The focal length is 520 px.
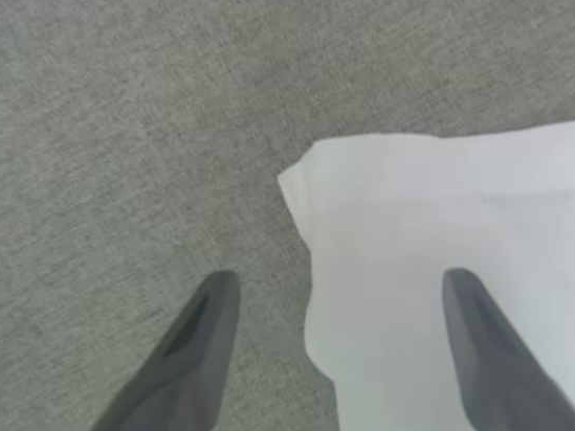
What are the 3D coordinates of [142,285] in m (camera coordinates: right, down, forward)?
(-0.037, 0.019, 0.140)

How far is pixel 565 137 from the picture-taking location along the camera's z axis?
5.06 inches

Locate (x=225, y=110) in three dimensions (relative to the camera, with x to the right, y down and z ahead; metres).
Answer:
(-0.016, -0.028, 0.143)

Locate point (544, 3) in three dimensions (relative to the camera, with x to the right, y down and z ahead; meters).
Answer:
(0.071, -0.060, 0.137)

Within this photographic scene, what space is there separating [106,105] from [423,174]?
0.286 feet

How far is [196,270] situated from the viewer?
0.139 metres

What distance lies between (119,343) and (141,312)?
0.010 m

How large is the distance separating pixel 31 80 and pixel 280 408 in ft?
0.366

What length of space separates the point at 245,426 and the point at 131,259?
2.10 inches

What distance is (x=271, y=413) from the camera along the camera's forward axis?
134mm

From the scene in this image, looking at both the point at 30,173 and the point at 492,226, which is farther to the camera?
the point at 30,173

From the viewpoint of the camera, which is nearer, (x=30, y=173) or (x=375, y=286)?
(x=375, y=286)

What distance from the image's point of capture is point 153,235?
141 millimetres

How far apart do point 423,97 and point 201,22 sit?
6.4 cm

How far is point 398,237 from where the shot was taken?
125mm

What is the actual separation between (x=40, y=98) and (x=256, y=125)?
0.059 metres

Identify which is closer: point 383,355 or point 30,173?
point 383,355

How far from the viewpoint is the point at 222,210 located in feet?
0.459

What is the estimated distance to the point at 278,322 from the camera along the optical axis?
5.33 inches

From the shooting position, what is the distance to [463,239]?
0.125 m

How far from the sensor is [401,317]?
0.410 feet
